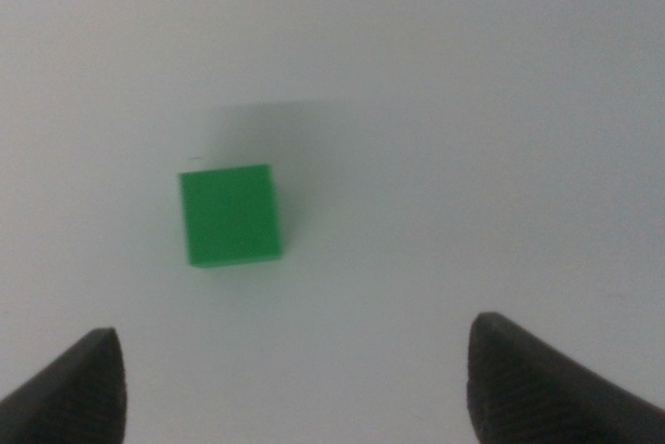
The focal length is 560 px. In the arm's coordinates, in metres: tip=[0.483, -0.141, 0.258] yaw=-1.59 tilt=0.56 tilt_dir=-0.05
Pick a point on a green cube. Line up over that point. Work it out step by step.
Green cube: pixel (231, 215)
Going straight down, the gripper lands at: (291, 336)
Offset right in the picture ≈ -0.029 m
Offset up in the picture ≈ 0.063 m
Picture right, in the arm's axes = (cos(yaw), sin(yaw)) = (cos(-1.59), sin(-1.59)) = (-0.019, -1.000)
Picture up, in the arm's axes = (-sin(yaw), cos(yaw)) = (1.000, -0.019)
Move = offset right × picture right + offset up × picture up = -0.029 × (-0.019, -1.000) + 0.063 × (1.000, -0.019) = (0.064, 0.028) m
Goal = tip + move = (0.483, -0.141) + (0.064, 0.028) = (0.547, -0.113) m
Distance to move = √(0.064² + 0.028²) = 0.070 m
Lined up already (within 0.02 m)? 0.070 ≥ 0.02, so no
